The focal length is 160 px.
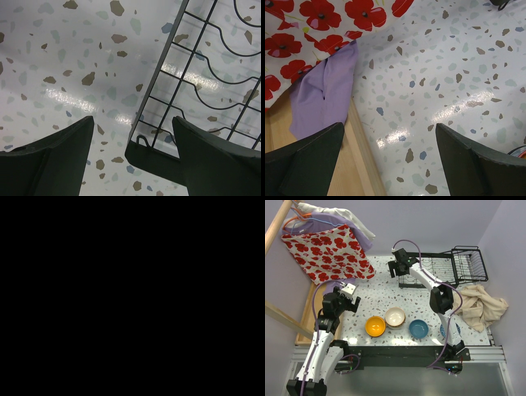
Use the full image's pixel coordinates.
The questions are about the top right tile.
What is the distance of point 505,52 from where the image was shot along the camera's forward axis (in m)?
0.316

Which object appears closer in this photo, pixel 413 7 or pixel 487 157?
pixel 487 157

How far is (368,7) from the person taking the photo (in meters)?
0.240

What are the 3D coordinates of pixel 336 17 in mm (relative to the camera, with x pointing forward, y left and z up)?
(265, 104, 137)

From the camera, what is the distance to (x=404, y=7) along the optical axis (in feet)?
0.810

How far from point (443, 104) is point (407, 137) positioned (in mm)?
96

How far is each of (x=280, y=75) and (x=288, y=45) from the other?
0.077 meters

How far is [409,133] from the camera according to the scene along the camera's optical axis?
1.030 feet

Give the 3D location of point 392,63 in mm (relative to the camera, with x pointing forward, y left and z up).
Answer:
(366, 12, 81)

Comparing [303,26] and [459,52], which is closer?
[303,26]

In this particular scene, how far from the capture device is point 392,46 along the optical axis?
0.379 m

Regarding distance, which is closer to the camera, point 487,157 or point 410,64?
point 487,157

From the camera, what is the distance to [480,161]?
0.070 meters

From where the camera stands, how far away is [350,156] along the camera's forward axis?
323mm

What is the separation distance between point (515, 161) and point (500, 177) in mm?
15

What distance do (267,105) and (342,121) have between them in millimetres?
194

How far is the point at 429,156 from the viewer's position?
0.294 metres
